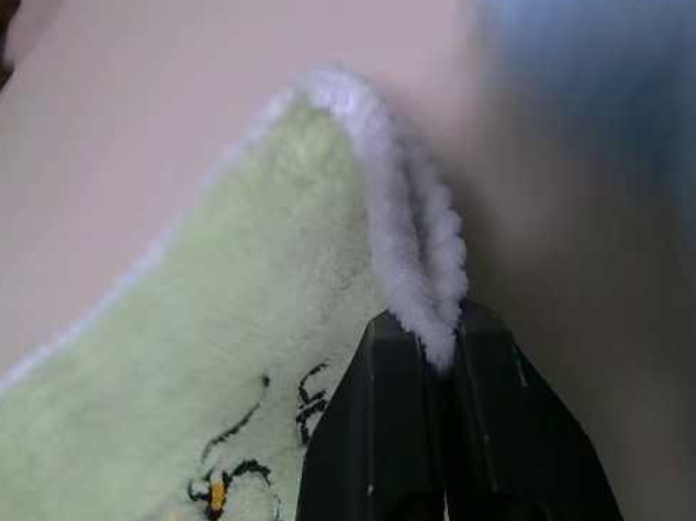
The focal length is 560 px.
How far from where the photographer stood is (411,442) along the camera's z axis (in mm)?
61

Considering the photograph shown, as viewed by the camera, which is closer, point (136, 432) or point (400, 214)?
point (400, 214)

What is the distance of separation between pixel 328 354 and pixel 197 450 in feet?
0.166

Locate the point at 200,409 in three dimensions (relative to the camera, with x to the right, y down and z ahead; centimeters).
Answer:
(-3.8, 3.9, 14.6)

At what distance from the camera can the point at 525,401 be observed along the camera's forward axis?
0.065 metres

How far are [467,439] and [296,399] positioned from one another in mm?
63

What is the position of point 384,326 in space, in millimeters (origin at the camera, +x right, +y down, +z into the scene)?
(5, 9, 78)

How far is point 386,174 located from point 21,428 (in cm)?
18.7

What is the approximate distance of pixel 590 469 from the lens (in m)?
0.060

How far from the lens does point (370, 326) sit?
0.079 metres

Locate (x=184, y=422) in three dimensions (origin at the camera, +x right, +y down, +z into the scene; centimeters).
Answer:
(-4.3, 4.3, 14.9)

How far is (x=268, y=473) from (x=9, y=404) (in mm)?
151

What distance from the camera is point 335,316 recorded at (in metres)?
0.118

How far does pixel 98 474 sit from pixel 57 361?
0.181 ft

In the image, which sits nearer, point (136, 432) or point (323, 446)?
point (323, 446)

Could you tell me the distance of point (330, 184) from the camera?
5.00 inches

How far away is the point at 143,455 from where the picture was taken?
0.159 meters

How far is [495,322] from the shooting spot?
0.076 metres

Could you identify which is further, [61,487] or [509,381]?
[61,487]

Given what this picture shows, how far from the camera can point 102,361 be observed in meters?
0.189

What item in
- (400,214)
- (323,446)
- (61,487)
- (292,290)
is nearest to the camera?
(323,446)

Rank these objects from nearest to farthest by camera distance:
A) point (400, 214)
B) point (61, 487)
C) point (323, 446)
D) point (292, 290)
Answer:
1. point (323, 446)
2. point (400, 214)
3. point (292, 290)
4. point (61, 487)

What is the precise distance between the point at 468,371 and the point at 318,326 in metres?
0.056
